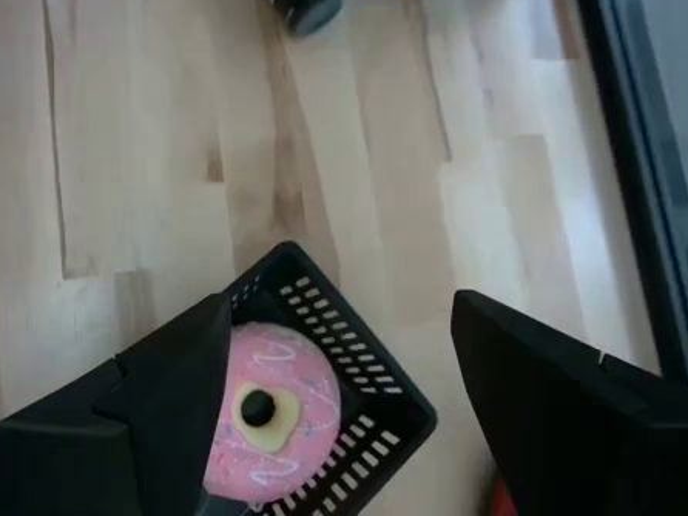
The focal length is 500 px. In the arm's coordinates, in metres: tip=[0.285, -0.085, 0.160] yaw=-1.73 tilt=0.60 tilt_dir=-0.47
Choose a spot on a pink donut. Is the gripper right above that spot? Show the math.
Pink donut: at (259, 417)
Going straight down, the gripper lands at: (269, 331)
Error right in the picture ≈ -0.002 m
Error up in the picture ≈ -0.042 m
Picture right, in the arm's axes = (cos(yaw), sin(yaw)) = (cos(-1.73), sin(-1.73)) = (-0.159, -0.987)
Picture up, in the arm's axes = (-sin(yaw), cos(yaw)) = (0.987, -0.159)
Move = error right × picture right + error up × picture up = -0.002 × (-0.159, -0.987) + (-0.042) × (0.987, -0.159) = (-0.041, 0.009) m
Target = tip + move = (0.285, -0.085) + (-0.041, 0.009) = (0.244, -0.076) m
Distance to move = √((-0.041)² + 0.009²) = 0.042 m
Lined up (within 0.02 m)? 0.042 ≥ 0.02, so no
